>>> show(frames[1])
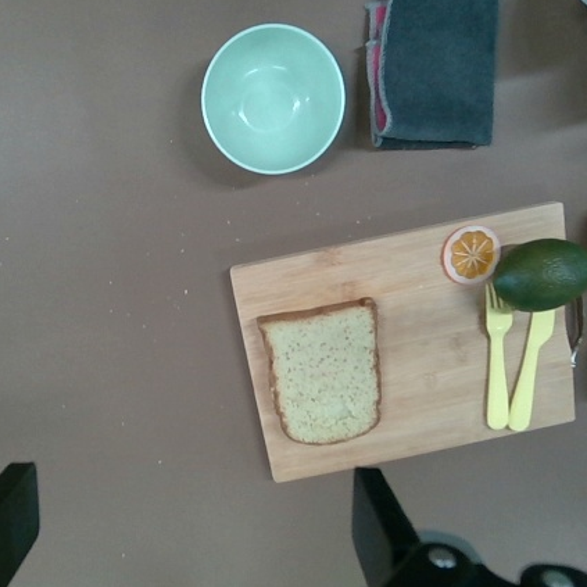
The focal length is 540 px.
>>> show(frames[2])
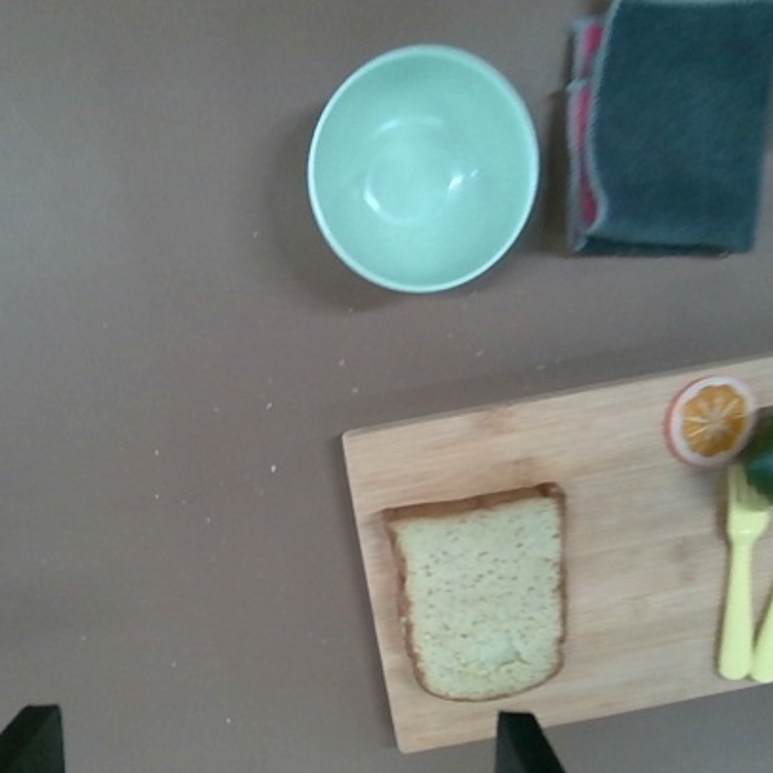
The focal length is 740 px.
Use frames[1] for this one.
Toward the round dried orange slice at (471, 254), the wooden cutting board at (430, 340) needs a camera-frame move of 3.0 cm right, 8.5 cm up and 2.5 cm back.
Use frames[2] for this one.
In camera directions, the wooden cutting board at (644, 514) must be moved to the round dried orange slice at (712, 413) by 3.4 cm right, 6.5 cm up and 2.2 cm back.
